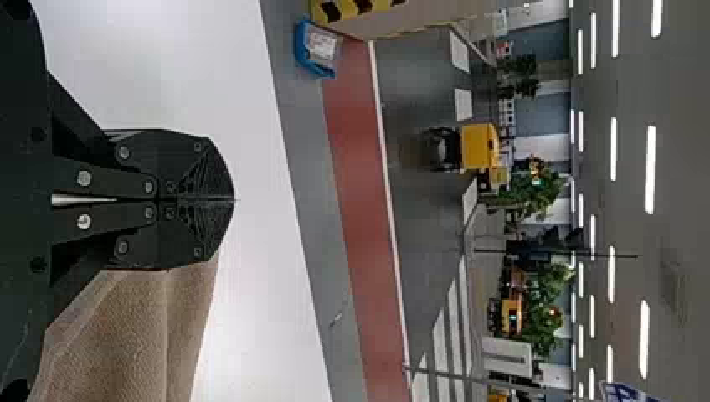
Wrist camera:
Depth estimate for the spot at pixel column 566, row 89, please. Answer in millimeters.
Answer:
12087 mm, roughly.
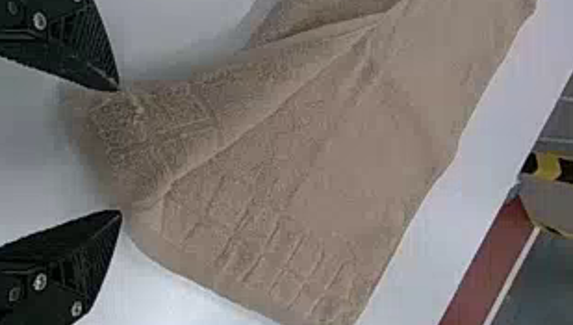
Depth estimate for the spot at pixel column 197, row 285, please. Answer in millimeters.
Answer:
273 mm, roughly.
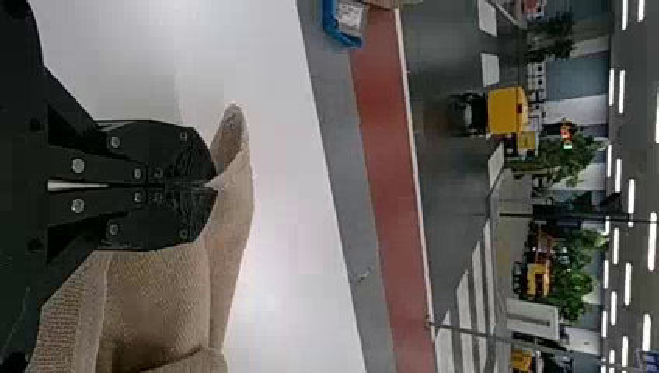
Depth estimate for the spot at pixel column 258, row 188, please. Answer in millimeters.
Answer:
354 mm, roughly.
